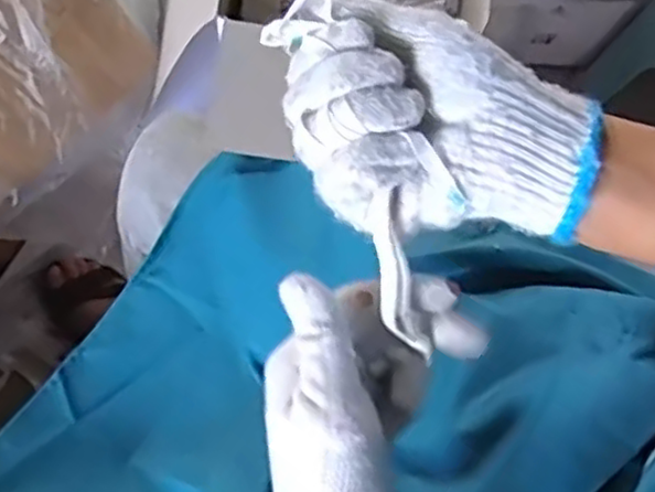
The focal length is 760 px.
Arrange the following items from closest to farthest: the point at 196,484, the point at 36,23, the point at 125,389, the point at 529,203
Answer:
1. the point at 529,203
2. the point at 196,484
3. the point at 125,389
4. the point at 36,23

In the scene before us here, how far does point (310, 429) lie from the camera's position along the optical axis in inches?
12.62

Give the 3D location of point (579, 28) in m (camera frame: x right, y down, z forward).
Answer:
(0.364, -0.314, 1.067)

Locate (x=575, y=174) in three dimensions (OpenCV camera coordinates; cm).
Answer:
(10.3, -3.0, 31.3)

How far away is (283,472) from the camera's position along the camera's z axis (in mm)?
328

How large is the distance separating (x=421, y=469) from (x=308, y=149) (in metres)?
0.23

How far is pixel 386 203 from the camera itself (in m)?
0.32

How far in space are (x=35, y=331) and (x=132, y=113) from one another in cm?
43.8

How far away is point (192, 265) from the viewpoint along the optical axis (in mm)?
544

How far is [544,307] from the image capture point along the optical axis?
1.505 feet

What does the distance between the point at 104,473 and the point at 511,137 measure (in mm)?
341

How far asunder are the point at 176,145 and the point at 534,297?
0.28 metres

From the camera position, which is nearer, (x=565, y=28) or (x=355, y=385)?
(x=355, y=385)

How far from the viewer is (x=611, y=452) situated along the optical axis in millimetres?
358

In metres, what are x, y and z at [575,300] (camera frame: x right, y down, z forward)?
(0.150, 0.033, 0.458)

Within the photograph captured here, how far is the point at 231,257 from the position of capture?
54.3cm

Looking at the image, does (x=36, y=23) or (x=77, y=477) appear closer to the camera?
(x=77, y=477)

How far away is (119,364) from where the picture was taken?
20.86 inches

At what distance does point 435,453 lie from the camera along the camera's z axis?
0.45m

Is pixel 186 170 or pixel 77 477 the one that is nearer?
pixel 77 477

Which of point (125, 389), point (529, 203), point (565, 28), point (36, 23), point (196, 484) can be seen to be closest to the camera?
point (529, 203)

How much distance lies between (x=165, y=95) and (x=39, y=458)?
35.3 centimetres

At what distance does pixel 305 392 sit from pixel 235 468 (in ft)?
0.55
